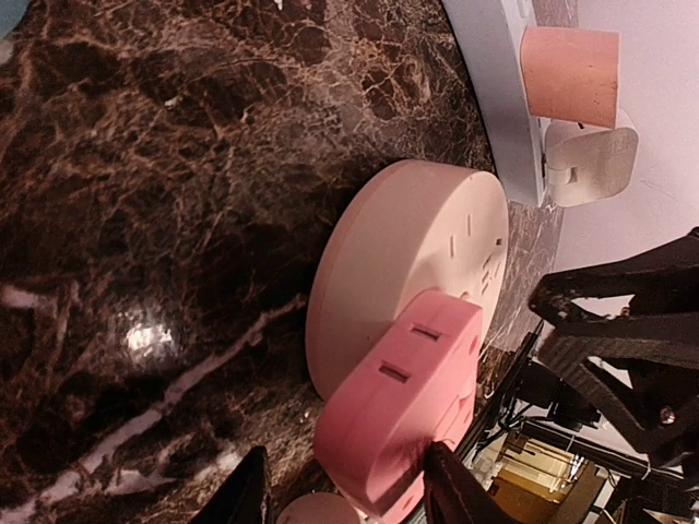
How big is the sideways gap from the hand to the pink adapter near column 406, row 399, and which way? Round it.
right by 0.01 m
